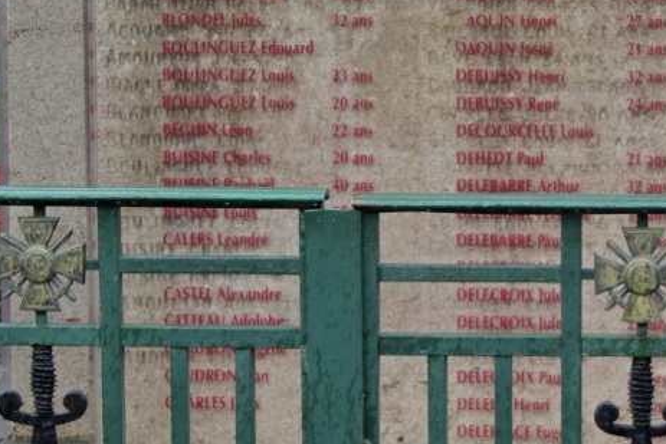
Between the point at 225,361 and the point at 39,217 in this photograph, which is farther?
the point at 225,361

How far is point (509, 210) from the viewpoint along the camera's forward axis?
3787mm

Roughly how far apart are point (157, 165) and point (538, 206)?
6.54 feet

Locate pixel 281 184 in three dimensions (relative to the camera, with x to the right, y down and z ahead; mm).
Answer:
(-141, -102, 5526)

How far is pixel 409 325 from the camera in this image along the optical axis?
5.56 m

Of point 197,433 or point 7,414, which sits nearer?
point 7,414

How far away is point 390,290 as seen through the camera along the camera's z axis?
551 centimetres

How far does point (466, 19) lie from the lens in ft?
17.8

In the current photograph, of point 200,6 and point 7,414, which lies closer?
point 7,414

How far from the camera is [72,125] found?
562 cm

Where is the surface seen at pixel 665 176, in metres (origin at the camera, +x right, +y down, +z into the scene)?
(0.90, -0.12, 5.41)

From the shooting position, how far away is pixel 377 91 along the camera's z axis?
5473 millimetres

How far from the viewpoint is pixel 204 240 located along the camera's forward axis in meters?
5.59

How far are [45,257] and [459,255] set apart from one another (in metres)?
1.87

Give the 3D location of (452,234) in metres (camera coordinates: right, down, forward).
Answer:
(0.33, 0.04, 5.50)

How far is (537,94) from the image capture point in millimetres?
5426

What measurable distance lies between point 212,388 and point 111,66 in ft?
3.04

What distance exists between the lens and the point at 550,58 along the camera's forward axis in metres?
5.42

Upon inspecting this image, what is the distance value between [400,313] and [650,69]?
3.15 ft

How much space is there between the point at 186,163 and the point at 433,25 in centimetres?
78

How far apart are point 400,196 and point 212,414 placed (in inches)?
75.4
